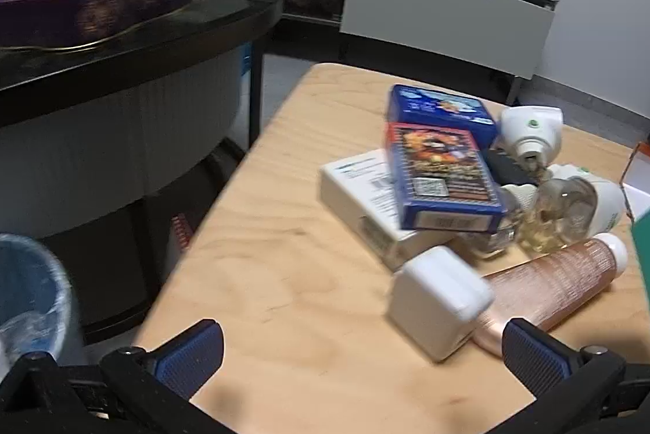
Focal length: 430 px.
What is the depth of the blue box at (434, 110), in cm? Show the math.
Physical size ≈ 9.7 cm
Endpoints: (389, 97), (497, 129)
Apparent size = √((497 - 389)² + (129 - 97)²) = 113 px
Depth = focal length · physical size / apparent size = 430 · 9.7 / 113 = 36.9 cm
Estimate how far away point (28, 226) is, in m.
0.36
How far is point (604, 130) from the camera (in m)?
1.56
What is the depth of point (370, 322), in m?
0.22
